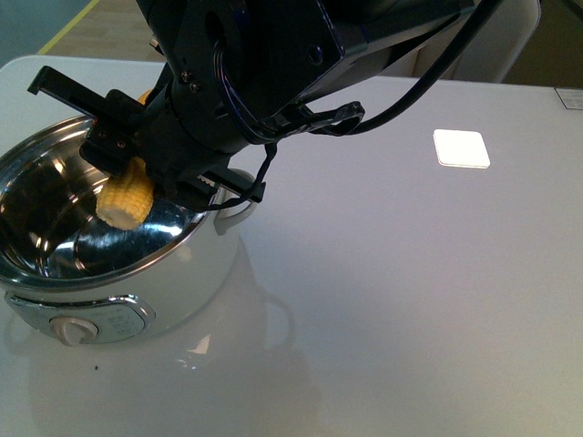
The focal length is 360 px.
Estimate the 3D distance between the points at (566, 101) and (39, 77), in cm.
86.1
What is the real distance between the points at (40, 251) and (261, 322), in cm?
26.8
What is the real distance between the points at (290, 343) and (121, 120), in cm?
29.0
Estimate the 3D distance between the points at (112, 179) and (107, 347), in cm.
16.2
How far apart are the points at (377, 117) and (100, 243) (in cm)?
36.2
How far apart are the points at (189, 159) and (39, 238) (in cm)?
31.5
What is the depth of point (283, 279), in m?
0.481
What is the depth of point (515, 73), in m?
1.071
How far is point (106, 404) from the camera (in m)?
0.395
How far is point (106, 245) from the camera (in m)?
0.414
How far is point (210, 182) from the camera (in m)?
0.290
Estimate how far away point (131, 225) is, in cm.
29.1
